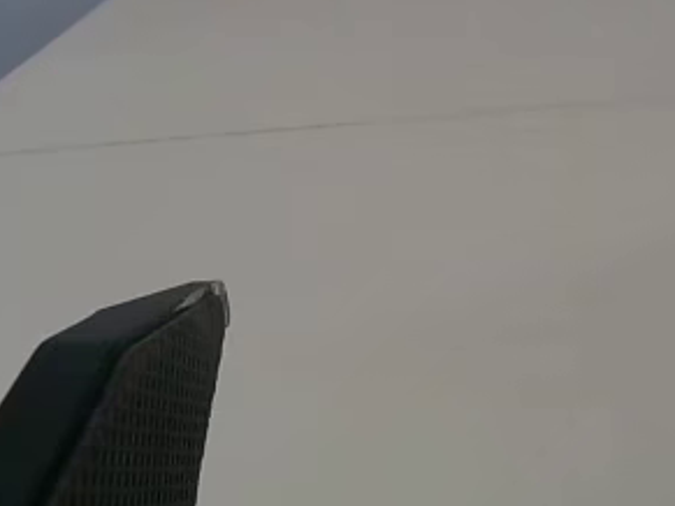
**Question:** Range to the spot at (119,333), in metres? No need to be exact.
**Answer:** That's 0.08 metres.

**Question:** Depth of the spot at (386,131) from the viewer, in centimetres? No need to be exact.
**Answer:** 37 centimetres or so.

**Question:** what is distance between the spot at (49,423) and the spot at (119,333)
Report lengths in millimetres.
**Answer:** I'd say 14 millimetres.

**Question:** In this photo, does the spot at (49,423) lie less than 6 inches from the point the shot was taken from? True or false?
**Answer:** true

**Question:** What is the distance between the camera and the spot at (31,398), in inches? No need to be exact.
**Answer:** Depth: 3 inches.

